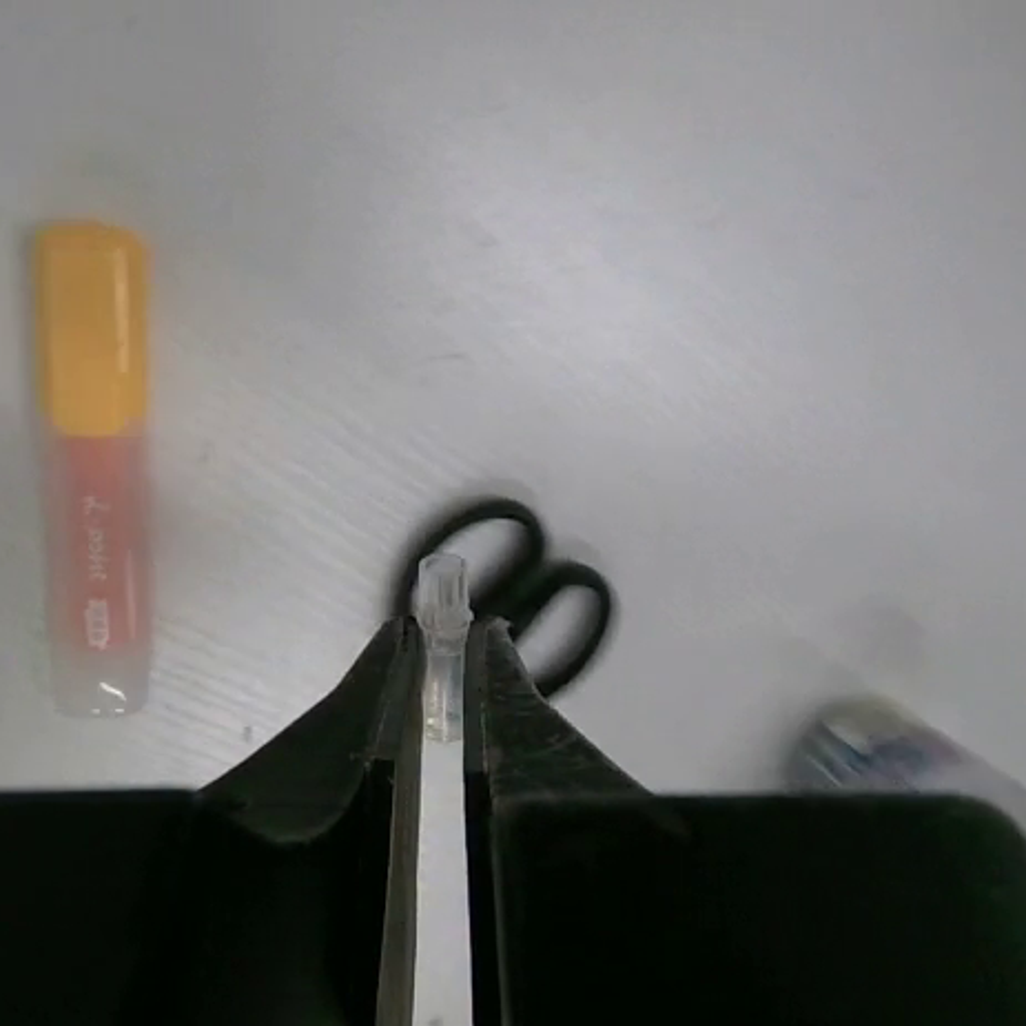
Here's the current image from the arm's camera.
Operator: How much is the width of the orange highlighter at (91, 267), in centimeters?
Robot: 2.1
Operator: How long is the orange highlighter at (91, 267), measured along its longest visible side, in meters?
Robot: 0.120
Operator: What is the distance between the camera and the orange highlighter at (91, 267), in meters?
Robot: 0.183
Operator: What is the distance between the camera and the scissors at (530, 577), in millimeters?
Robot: 246
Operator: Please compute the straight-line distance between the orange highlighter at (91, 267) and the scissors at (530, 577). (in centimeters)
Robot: 13.4
